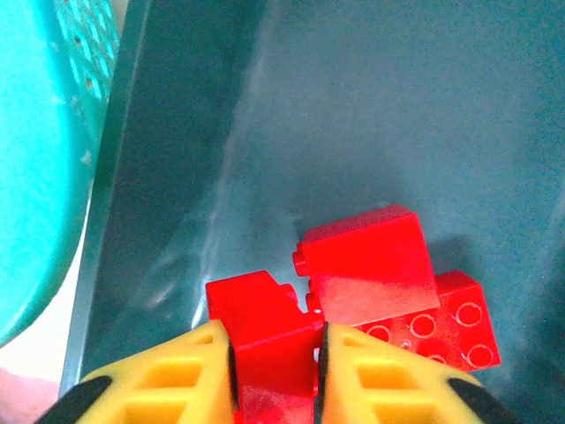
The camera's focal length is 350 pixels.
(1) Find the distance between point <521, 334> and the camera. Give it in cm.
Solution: 13.9
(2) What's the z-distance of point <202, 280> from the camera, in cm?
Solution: 15.1
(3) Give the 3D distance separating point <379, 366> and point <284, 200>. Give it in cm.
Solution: 8.5
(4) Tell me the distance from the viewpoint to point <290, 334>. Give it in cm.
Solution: 8.1
